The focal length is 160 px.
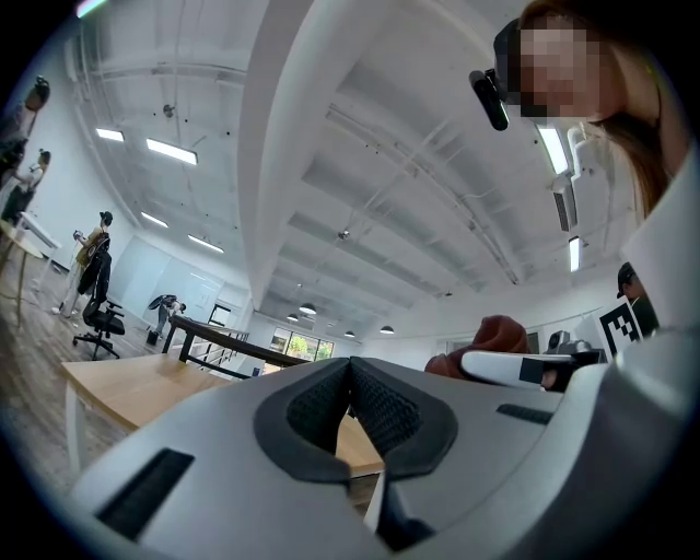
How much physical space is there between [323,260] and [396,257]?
2.17 metres

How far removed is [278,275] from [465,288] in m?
7.03

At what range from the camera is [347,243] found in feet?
14.34

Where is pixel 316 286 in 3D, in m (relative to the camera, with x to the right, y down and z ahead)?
(-1.259, 0.328, 6.454)

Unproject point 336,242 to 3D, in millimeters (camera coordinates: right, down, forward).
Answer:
(-313, -903, 4160)

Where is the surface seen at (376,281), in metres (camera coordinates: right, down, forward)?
(0.968, 0.136, 5.655)

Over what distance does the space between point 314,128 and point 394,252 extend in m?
3.32

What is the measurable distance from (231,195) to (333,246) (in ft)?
9.79

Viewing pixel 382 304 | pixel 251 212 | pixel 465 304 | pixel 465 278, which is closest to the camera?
pixel 251 212

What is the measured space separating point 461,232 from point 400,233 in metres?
1.32

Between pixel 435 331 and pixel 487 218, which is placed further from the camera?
pixel 435 331

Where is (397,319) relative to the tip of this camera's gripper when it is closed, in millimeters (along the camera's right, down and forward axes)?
(2158, 1822, 6963)

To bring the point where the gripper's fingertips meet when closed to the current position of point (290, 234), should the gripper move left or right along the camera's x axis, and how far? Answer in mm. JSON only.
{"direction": "left", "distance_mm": 1636}

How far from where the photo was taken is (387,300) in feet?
19.90

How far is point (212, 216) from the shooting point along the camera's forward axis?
13.793 feet

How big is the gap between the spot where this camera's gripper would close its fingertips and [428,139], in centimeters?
258.4

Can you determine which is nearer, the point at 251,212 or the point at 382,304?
the point at 251,212

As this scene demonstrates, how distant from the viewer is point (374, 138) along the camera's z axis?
72.38 inches

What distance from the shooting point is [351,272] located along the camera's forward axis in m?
5.50

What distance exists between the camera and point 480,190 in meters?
2.10

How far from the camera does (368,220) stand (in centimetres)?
345.8

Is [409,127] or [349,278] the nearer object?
[409,127]

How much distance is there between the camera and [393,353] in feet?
23.51

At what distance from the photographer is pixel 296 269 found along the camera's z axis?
5772 mm

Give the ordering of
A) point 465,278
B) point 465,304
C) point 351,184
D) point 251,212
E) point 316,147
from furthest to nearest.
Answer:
point 465,304
point 465,278
point 351,184
point 316,147
point 251,212

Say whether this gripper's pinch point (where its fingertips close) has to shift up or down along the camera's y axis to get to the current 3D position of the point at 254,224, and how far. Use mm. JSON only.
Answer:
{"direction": "up", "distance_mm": 678}

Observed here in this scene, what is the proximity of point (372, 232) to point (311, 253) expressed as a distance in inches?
83.57
